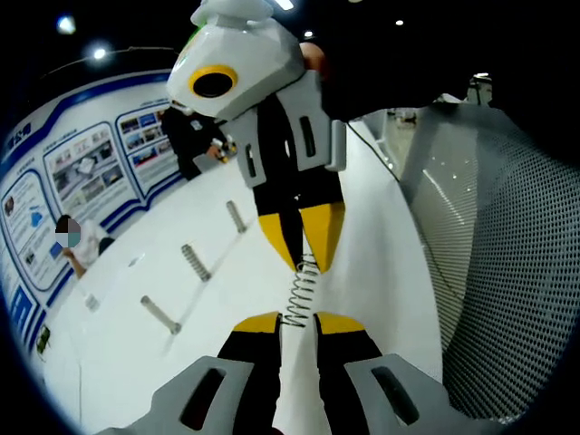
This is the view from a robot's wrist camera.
Of the spot at (x=345, y=195) and the spot at (x=156, y=340), which one is farther from the camera?

Looking at the spot at (x=156, y=340) and the spot at (x=345, y=195), the one further back is the spot at (x=345, y=195).

Tell me the distance between the camera and the spot at (x=408, y=285). Use centimetres.

The spot at (x=408, y=285) is at a depth of 14.8 centimetres.

What's the depth of the spot at (x=156, y=232) in this frame? Use centimetres.

The spot at (x=156, y=232) lies at roughly 48.9 centimetres from the camera.

Would the spot at (x=390, y=329) be farther from the viewpoint than the spot at (x=342, y=142)? True or false?

true

does the spot at (x=411, y=300) sit further than 20 centimetres away from the lens
True or false?

false

What is the true 3D distance from the spot at (x=390, y=329) to the spot at (x=345, y=195)? Use centimetres.

Taking depth into account, the spot at (x=390, y=329) and the spot at (x=345, y=195) are 24.9 centimetres apart.

